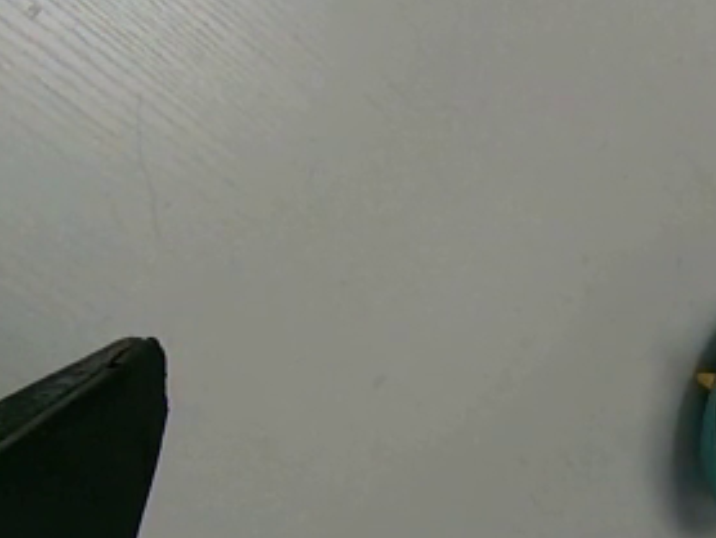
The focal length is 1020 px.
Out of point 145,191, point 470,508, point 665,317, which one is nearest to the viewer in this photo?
point 145,191

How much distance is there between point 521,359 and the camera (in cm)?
46.9

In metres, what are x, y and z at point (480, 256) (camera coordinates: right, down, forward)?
(0.054, -0.006, 0.439)

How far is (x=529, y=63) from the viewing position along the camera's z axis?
16.83 inches

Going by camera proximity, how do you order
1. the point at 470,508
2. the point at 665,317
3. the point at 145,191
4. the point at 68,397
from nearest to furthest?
1. the point at 68,397
2. the point at 145,191
3. the point at 470,508
4. the point at 665,317

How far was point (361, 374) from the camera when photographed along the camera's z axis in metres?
0.420

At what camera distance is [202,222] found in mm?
365

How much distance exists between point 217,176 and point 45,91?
0.066 m

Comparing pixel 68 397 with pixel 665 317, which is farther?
pixel 665 317

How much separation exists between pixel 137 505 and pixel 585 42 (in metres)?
0.354

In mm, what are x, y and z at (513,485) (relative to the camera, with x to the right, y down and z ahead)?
(76, 104, 486)

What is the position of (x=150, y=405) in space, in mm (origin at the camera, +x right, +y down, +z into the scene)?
(-29, 20, 150)

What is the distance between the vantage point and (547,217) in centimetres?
45.6

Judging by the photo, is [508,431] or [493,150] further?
[508,431]

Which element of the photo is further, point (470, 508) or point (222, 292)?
point (470, 508)

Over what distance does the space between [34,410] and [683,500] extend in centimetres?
51.8

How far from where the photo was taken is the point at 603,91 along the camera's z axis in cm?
45.7

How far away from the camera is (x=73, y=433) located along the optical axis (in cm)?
12.2

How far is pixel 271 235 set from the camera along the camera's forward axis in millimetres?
381

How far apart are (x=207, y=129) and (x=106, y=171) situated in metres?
0.037

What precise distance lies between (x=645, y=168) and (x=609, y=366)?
10.2 cm

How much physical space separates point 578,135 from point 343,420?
6.53 inches

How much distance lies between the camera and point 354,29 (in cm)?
37.8
